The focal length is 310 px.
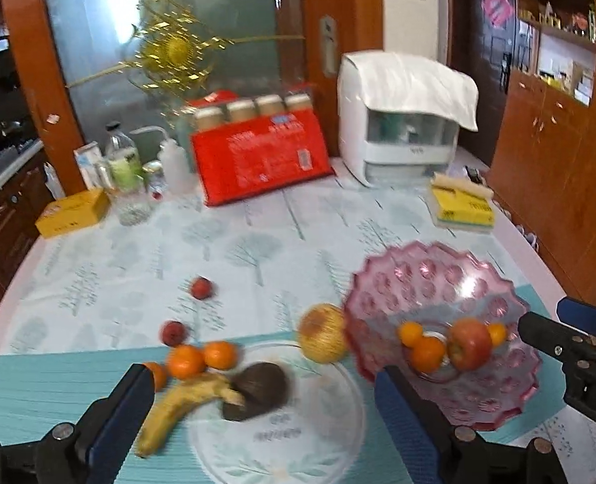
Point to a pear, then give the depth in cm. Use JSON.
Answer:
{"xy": [321, 332], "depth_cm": 33.3}

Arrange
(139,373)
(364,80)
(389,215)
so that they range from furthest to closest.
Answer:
(389,215) > (364,80) > (139,373)

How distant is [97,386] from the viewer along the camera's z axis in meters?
0.314

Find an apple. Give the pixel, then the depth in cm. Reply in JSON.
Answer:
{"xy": [469, 344], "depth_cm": 31.2}

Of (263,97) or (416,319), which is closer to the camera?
(416,319)

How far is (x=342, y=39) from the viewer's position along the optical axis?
24.53 inches

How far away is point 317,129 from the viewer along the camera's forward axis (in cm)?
65.1

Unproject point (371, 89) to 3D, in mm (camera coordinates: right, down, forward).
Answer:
(141, -284, 511)

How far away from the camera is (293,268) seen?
1.597 feet

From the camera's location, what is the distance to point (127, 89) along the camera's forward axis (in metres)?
0.614

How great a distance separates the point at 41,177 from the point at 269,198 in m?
1.689

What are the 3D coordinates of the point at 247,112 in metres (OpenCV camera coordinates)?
(-0.096, -0.268, 0.588)

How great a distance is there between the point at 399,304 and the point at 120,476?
423 mm

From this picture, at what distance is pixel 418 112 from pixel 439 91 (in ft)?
0.265

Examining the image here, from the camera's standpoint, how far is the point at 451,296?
1.355ft

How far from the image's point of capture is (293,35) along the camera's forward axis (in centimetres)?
62.6

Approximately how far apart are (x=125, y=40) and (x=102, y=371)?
2.350 feet

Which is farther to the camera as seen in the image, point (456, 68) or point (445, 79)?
point (456, 68)

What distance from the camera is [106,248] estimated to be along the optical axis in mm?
537
